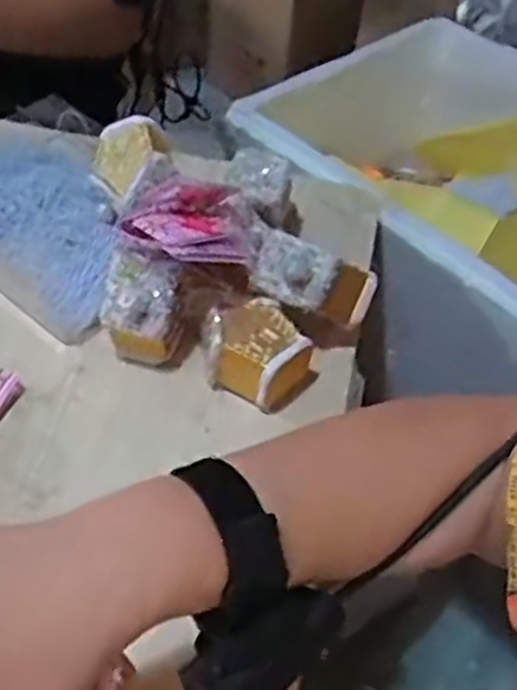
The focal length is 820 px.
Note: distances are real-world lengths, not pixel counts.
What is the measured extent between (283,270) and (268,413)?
0.102m

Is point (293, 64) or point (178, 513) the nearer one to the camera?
point (178, 513)

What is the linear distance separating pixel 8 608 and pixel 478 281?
0.524 metres

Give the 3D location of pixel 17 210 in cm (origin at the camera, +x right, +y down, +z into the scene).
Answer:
(-19.4, -10.8, 66.2)

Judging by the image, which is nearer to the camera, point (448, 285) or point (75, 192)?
point (75, 192)

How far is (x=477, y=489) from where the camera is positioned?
0.373 metres

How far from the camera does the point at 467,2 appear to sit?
216.2 cm

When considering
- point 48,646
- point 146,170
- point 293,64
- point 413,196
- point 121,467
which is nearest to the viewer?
point 48,646

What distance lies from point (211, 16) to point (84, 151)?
54.87 inches

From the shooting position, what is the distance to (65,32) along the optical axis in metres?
0.784

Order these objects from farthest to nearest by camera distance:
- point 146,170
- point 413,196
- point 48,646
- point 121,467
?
point 413,196 → point 146,170 → point 121,467 → point 48,646

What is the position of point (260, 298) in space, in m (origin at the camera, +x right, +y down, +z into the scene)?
(0.001, -0.034, 0.589)

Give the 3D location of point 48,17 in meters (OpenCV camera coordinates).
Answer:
(-0.195, -0.304, 0.764)

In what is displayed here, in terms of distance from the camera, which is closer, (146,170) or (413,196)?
(146,170)

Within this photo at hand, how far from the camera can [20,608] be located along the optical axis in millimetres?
276

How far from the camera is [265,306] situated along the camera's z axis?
58.4 cm

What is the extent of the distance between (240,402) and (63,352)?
0.443 ft

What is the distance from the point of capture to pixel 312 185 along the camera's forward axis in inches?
29.81

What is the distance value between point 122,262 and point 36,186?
166mm

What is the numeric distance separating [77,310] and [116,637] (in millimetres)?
361

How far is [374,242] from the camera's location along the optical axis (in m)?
0.735

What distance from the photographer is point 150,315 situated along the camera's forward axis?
552mm

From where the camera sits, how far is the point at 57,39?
79.0 cm
